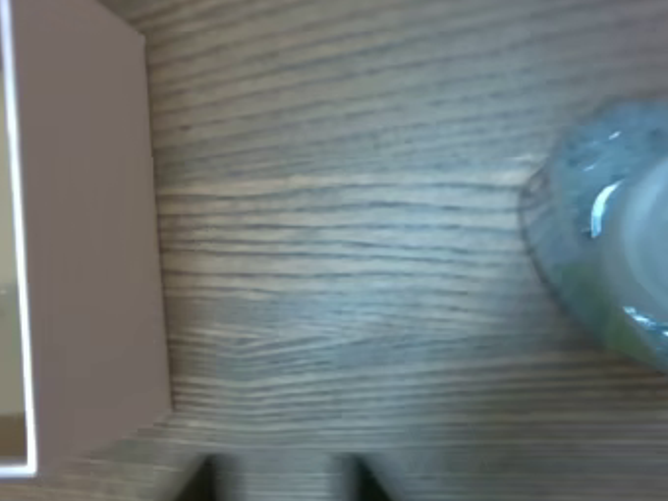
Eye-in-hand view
Question: Camera-to-point at 142,490 range?
[A] 11.7 inches
[B] 18.2 inches
Answer: A

Question: camera to the point at 252,441 distance pls
[A] 6.7 inches
[B] 19.2 inches
[C] 32.5 inches
[D] 11.3 inches
Answer: D

Question: Estimate the camera's range to the point at 299,160.
[A] 11.5 inches
[B] 24.0 inches
[C] 5.5 inches
[D] 2.6 inches
Answer: A

Question: For this image, determine the depth of the point at 535,207.
[A] 15.3 inches
[B] 10.7 inches
Answer: B

Question: Now find how far the point at 639,10 is from the point at 142,490.
[A] 3.3 inches
[B] 11.9 inches
[C] 1.7 inches
[D] 6.3 inches
Answer: B

Question: does the point at 34,112 sit closer to the lens than the point at 639,10 does
[A] No
[B] Yes
Answer: B

Question: Give me the range from the camera to the point at 4,490.
[A] 22.1 inches
[B] 72.4 inches
[C] 40.0 inches
[D] 12.2 inches
Answer: D

Question: Can you measure the point at 535,207 to the point at 4,490?
[A] 7.0 inches
[B] 18.8 inches
[C] 11.5 inches
Answer: C

